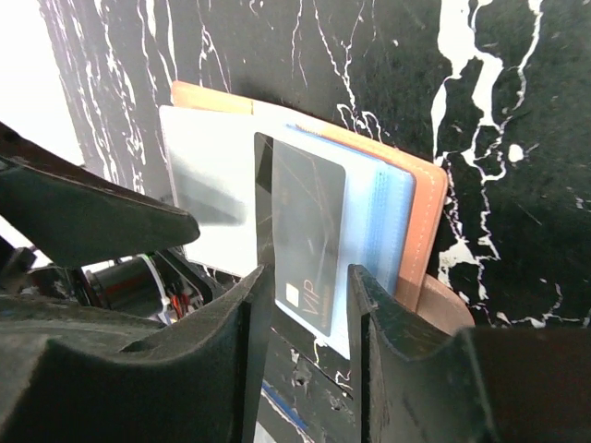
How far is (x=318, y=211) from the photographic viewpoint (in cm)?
16.3

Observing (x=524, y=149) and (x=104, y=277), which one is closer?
(x=524, y=149)

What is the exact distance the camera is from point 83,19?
1.246 ft

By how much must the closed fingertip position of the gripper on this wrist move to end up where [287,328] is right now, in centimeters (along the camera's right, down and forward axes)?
(-0.9, 4.6, 9.6)

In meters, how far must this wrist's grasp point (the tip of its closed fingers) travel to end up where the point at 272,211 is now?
0.046

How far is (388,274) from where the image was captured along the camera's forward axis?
147 mm

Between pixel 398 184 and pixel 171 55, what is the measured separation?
19.0 cm

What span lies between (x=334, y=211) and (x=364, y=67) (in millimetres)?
53

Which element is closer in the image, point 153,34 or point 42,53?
point 153,34

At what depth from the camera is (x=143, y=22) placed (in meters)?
0.275

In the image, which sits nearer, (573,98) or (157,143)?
(573,98)

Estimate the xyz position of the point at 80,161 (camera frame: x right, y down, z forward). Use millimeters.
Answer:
(-315, -88, 615)

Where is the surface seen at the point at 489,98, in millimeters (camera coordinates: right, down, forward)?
(53, -34, 105)

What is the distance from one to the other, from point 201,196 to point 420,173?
0.395 feet

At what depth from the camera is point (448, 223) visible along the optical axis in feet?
0.422

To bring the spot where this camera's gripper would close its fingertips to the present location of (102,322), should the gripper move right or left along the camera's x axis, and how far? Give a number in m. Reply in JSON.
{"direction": "left", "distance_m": 0.065}

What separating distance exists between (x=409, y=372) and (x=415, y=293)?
102 millimetres

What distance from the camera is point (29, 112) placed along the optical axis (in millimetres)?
560

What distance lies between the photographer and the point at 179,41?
24.2 centimetres

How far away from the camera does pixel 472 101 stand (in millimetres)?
110

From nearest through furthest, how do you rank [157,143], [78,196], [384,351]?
[384,351] → [78,196] → [157,143]

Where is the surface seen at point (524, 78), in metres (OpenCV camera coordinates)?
(0.058, -0.036, 0.097)

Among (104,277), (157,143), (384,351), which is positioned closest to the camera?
(384,351)

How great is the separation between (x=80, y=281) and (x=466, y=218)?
13.74 inches

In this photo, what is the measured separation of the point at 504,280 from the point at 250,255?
0.127 metres

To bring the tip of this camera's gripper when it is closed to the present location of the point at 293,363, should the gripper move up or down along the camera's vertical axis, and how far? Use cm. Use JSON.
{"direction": "down", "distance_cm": 7.3}

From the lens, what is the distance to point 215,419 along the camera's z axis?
0.248ft
